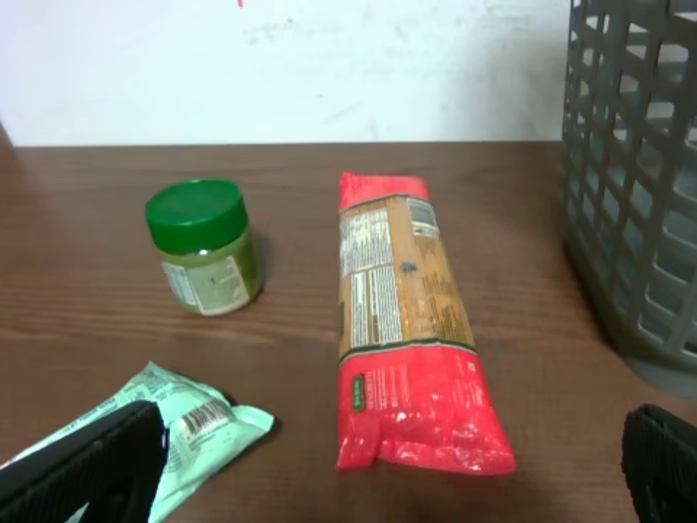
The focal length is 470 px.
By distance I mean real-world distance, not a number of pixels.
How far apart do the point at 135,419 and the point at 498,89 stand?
0.565 metres

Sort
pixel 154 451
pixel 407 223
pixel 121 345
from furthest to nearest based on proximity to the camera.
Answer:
1. pixel 407 223
2. pixel 121 345
3. pixel 154 451

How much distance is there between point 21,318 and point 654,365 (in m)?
0.453

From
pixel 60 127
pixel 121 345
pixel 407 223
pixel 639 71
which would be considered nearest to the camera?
pixel 639 71

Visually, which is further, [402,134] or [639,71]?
[402,134]

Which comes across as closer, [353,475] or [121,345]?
[353,475]

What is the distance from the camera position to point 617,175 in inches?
10.84

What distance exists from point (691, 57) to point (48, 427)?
1.258ft

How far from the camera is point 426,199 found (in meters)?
0.435

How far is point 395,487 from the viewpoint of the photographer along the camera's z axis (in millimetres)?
243

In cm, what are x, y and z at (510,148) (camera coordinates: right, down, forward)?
(20.1, -14.0, 56.8)

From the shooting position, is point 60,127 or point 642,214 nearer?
point 642,214

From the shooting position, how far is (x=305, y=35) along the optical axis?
54.8cm

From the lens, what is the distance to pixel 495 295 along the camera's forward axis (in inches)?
14.02

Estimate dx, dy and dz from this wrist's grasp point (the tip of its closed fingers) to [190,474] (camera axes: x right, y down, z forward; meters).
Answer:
(-0.087, 0.074, 0.151)

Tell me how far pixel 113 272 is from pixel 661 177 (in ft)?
1.356

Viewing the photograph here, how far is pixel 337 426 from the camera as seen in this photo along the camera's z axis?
0.278 metres

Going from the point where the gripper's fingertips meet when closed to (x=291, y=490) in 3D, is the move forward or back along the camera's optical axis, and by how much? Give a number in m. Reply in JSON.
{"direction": "forward", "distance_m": 0.155}

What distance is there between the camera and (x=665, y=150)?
0.662 feet

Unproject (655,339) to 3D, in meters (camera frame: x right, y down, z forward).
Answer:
(0.175, 0.044, 0.252)

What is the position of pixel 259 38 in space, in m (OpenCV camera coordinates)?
(-0.102, -0.259, 0.557)

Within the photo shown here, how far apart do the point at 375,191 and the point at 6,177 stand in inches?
18.21

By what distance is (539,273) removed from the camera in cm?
37.2

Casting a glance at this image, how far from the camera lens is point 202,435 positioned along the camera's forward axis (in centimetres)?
24.5

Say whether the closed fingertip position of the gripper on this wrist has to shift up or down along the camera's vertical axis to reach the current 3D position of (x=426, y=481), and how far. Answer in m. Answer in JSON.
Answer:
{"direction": "down", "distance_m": 0.082}

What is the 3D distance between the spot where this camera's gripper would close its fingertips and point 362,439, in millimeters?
162

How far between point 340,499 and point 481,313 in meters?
0.166
